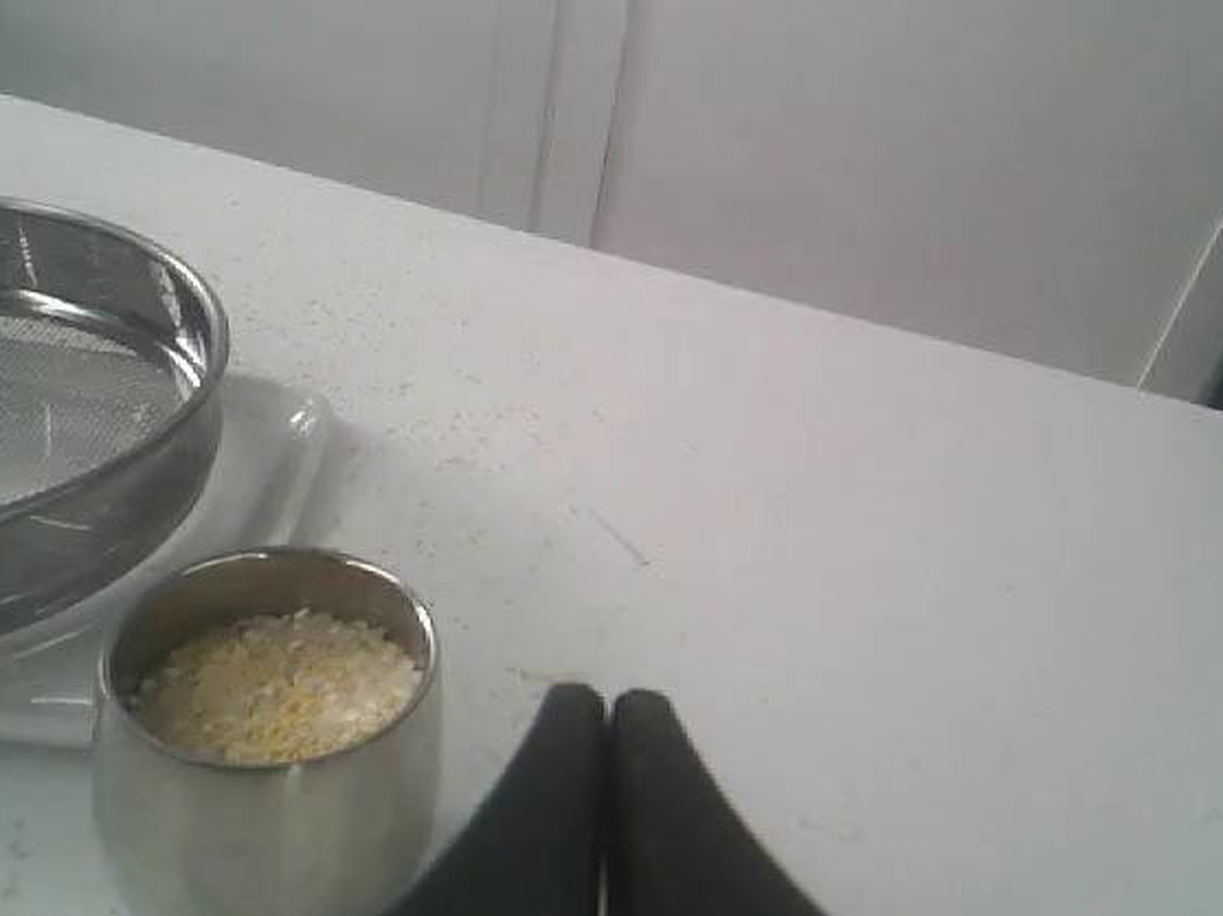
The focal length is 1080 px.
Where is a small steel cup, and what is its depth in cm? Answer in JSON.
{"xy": [251, 866], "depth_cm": 21.5}
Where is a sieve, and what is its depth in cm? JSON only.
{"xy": [66, 345], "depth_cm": 43.6}
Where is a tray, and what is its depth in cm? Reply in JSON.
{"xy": [18, 686], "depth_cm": 30.4}
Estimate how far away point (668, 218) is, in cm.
111.0
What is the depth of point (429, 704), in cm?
23.2
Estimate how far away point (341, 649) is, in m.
0.26
